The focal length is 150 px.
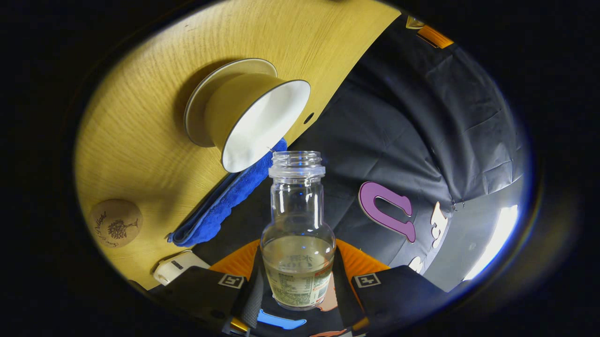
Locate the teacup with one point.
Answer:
[256, 119]

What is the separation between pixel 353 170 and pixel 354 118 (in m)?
0.299

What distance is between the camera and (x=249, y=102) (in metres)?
0.065

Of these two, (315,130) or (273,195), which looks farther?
(315,130)

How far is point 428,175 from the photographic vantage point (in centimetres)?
63.3

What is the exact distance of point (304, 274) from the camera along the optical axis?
0.093 metres

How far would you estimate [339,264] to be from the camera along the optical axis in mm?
92

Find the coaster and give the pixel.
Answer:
(116, 223)

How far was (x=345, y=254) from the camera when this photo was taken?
10.4cm

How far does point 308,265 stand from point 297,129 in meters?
0.466

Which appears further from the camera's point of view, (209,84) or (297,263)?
(297,263)

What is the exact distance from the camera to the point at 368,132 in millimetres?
637

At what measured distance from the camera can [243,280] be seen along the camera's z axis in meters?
0.063

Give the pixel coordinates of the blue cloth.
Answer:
[220,206]

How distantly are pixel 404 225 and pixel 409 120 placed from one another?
2.179 feet

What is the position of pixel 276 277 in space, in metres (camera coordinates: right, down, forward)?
(-0.021, 0.104, 0.099)

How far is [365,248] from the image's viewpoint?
55.9 cm

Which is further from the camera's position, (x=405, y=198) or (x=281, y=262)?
(x=405, y=198)

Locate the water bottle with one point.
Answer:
(298, 234)

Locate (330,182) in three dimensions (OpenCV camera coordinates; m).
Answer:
(0.128, 0.046, 0.618)

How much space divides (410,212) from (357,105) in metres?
0.685
